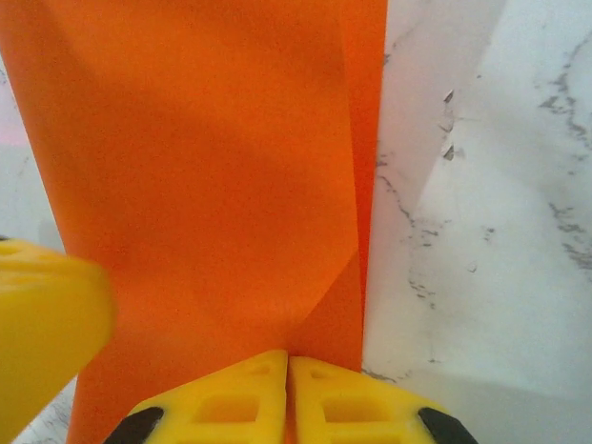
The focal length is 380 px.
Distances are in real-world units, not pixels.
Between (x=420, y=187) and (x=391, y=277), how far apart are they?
0.02 meters

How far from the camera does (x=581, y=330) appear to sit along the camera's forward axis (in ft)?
0.21

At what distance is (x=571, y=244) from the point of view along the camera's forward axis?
0.207 feet

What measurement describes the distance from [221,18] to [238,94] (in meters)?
0.02

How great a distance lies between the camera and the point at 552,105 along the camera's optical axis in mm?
62

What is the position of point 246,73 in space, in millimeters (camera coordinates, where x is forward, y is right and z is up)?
(87, -12, 35)

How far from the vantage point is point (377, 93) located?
0.244ft

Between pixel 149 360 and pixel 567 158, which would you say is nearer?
pixel 567 158

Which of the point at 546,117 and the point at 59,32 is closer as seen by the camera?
the point at 546,117

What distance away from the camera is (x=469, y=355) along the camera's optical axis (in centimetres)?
7.3

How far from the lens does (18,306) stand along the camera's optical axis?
0.220 ft

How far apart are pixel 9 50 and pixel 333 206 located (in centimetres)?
12.0

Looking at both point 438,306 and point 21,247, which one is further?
point 21,247

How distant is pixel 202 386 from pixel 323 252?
3.7cm

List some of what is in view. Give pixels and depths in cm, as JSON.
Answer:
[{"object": "layered sheet", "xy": [198, 156], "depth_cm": 9.7}]

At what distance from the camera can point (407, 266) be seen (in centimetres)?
7.6

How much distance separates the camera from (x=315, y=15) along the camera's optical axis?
7.7 cm

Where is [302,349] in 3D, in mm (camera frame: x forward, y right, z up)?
(89, 2, -30)
